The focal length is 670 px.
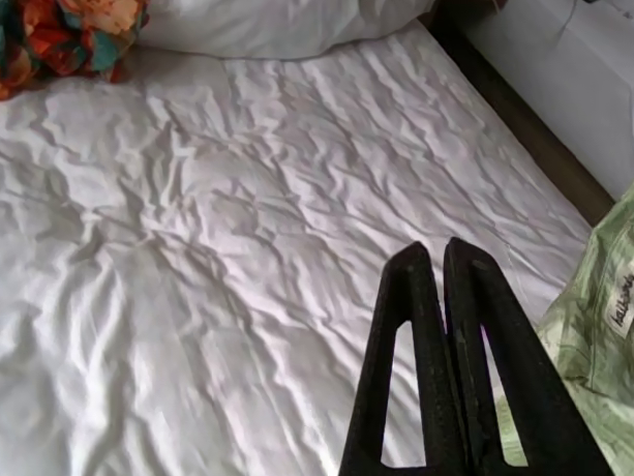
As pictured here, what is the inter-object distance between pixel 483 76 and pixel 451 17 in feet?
0.719

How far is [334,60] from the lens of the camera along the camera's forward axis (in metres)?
1.079

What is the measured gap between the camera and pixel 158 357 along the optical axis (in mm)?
591

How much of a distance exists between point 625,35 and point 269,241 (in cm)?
127.8

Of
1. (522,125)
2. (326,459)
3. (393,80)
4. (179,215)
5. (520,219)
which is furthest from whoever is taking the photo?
(522,125)

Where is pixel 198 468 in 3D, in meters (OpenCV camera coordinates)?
(-0.095, 0.183, 0.527)

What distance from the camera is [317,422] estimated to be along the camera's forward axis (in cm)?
58.3

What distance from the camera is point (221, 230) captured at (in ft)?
2.414

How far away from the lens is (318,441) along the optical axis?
0.568 metres

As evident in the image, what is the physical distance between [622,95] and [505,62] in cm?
39.8

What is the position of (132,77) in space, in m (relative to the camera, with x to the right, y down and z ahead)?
(-0.235, -0.204, 0.901)

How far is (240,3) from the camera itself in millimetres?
954

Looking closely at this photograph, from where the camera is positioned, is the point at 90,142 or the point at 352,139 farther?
the point at 352,139

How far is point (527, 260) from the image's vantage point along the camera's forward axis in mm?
834

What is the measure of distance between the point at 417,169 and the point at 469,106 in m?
0.249

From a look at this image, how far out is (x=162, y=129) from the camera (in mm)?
840

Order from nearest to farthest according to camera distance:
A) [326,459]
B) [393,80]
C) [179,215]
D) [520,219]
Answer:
[326,459]
[179,215]
[520,219]
[393,80]

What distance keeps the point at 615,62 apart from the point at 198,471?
143.7 centimetres

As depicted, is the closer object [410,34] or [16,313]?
[16,313]

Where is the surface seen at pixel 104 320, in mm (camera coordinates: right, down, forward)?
(-186, 74, 603)

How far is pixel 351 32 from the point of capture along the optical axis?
42.75 inches

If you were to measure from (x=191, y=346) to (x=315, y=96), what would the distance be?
499 mm

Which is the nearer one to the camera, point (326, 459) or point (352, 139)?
point (326, 459)
